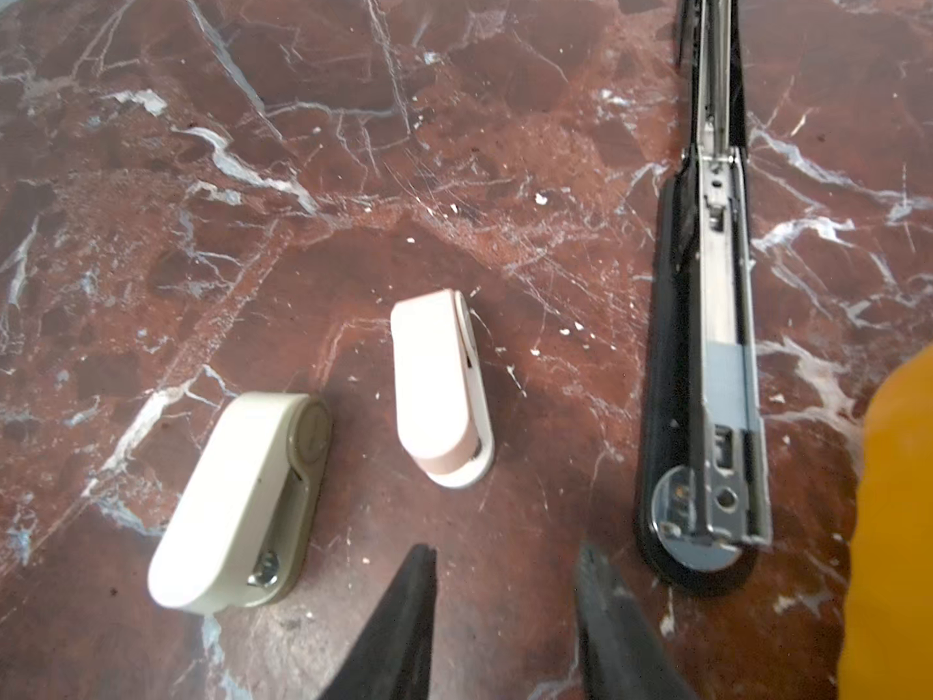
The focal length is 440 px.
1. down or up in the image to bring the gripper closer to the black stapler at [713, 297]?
up
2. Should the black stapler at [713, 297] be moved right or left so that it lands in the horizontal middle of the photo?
left
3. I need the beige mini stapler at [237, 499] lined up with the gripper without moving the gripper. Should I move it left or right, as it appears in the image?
right
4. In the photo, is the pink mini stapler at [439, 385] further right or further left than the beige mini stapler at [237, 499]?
right
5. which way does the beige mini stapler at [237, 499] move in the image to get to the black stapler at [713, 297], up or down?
up
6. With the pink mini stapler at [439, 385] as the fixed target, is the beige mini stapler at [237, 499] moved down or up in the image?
up
